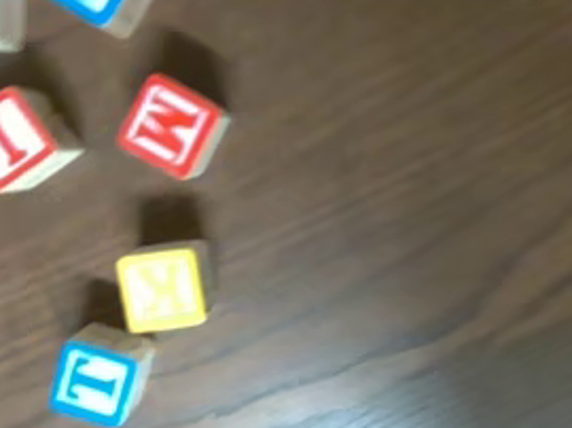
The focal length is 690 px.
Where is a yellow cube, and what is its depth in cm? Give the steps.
Position in the image: (162, 270)
Endpoints: (122, 293), (208, 282)
Size in the image = sqrt((208 - 122)^2 + (293 - 282)^2) = 87 px
Real size ≈ 3.4 cm
Depth = focal length * real size / size in the image = 690 * 3.4 / 87 = 27.0 cm
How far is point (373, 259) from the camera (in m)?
0.302
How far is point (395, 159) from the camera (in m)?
0.294
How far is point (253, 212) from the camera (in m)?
0.296
